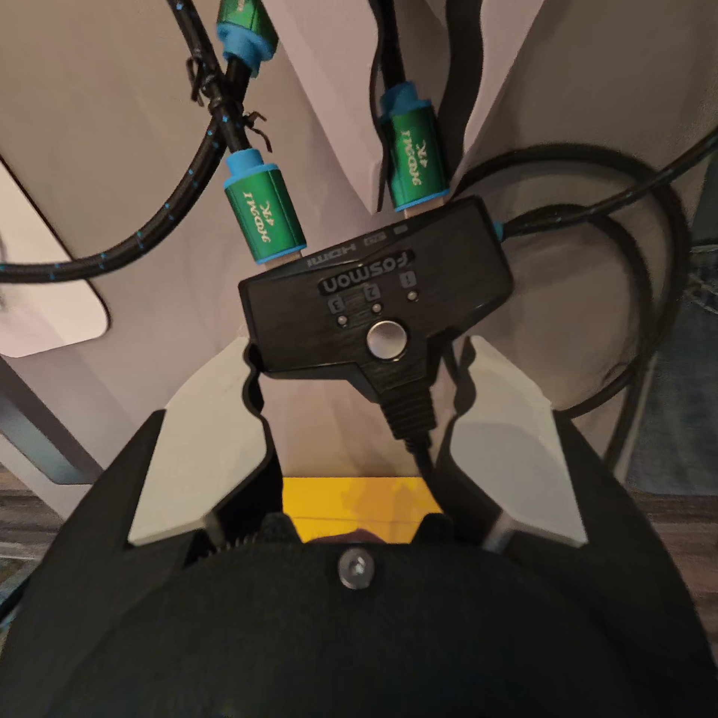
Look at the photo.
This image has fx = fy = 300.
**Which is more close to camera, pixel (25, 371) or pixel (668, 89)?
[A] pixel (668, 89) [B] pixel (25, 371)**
A

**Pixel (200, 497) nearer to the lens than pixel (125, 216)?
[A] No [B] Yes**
B

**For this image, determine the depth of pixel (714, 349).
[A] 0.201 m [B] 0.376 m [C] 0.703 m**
A

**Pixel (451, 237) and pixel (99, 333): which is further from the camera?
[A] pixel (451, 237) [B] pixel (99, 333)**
B

